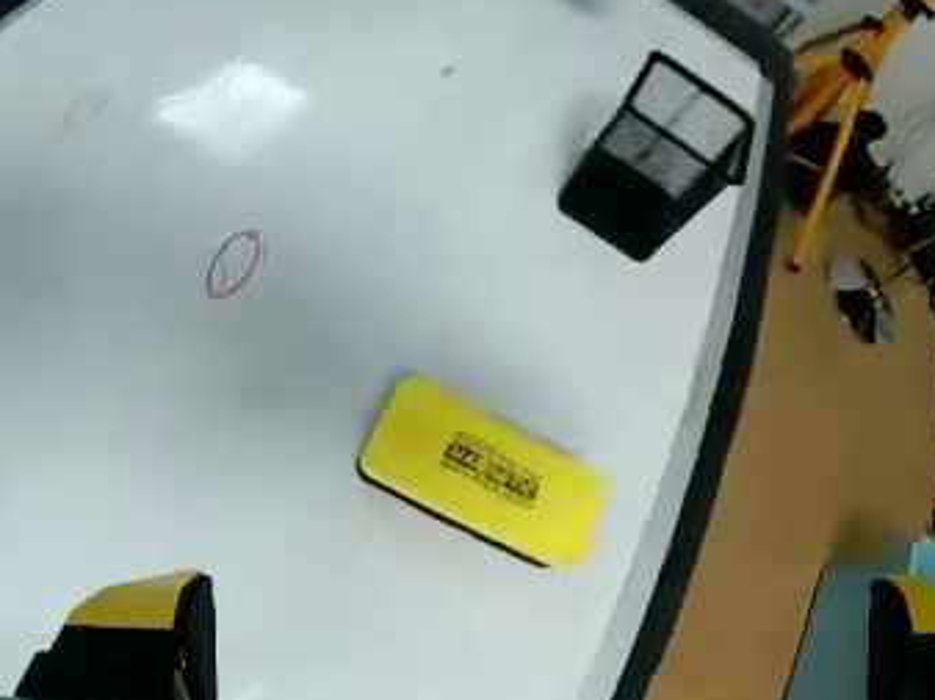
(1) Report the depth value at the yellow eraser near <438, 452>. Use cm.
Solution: The yellow eraser near <438, 452> appears at a camera distance of 24.5 cm.
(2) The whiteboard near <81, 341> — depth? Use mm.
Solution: In camera coordinates, the whiteboard near <81, 341> has a depth of 217 mm.
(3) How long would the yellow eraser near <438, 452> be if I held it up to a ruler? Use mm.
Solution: The real-world length of the yellow eraser near <438, 452> comes to approximately 110 mm.
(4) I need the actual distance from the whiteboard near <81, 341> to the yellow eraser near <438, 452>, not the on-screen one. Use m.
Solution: Between the whiteboard near <81, 341> and the yellow eraser near <438, 452>, the distance is 0.186 m.
